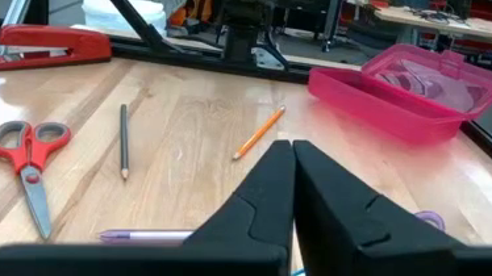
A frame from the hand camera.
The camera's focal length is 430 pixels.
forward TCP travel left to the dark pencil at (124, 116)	0.384 m
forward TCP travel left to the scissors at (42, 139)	0.305 m
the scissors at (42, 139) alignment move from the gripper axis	0.229 m to the left / 0.159 m down
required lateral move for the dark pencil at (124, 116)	left
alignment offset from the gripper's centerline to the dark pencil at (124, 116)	0.164 m to the left / 0.168 m down
